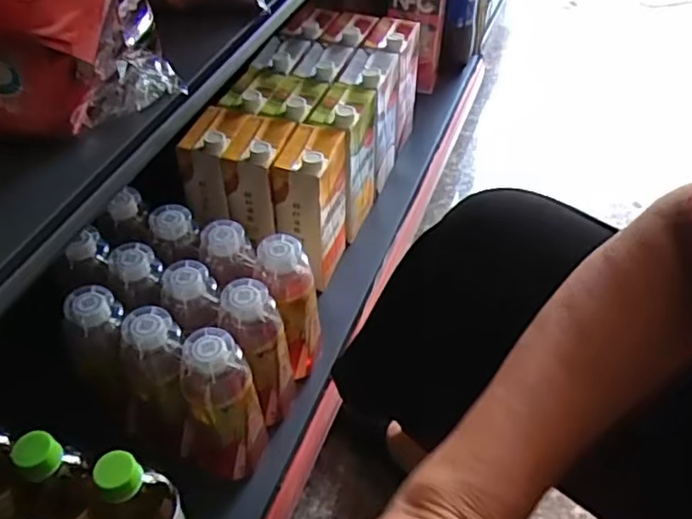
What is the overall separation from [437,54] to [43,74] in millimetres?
978

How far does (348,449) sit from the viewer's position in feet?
2.911

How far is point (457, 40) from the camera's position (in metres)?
1.248

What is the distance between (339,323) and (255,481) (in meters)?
0.243

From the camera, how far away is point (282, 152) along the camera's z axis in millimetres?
769

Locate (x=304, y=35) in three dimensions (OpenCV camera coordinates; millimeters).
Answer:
(-65, -351, 993)

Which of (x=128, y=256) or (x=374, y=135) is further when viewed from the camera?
(x=374, y=135)

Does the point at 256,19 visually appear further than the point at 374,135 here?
No

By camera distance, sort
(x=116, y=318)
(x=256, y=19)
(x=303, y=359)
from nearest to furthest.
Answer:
(x=256, y=19) → (x=116, y=318) → (x=303, y=359)

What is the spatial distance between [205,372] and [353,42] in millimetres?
604

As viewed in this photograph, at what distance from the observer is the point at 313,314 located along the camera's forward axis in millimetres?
710

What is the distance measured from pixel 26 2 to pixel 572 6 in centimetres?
210.0

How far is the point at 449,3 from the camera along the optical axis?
117.9 cm

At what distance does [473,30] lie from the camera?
1.294 meters

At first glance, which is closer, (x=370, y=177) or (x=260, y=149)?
(x=260, y=149)

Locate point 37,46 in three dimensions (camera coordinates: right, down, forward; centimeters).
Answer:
(-16.6, -11.5, 33.9)

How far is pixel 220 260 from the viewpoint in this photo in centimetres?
69.2

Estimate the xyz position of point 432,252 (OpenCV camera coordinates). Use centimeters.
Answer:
(7.5, -0.6, 55.1)

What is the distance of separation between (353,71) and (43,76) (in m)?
0.609

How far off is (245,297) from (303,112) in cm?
32.0

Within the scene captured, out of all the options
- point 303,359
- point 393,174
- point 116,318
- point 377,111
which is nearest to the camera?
point 116,318

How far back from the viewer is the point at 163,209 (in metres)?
0.714

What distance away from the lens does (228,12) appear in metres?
0.492
